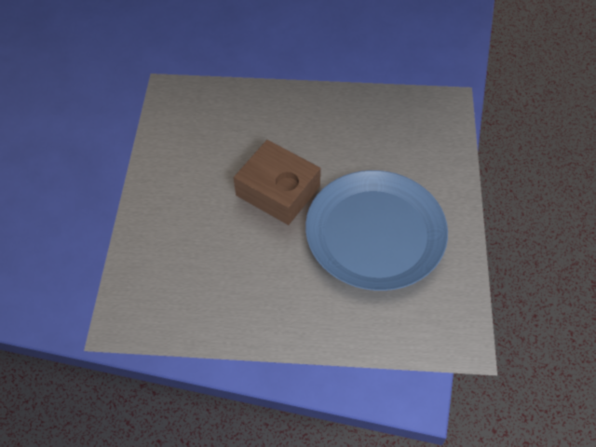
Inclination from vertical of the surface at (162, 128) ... 90°
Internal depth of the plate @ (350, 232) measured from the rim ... 0.5 in
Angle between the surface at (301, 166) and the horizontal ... 0°
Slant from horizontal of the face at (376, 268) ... 0°
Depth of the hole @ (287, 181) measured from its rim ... 0.5 in
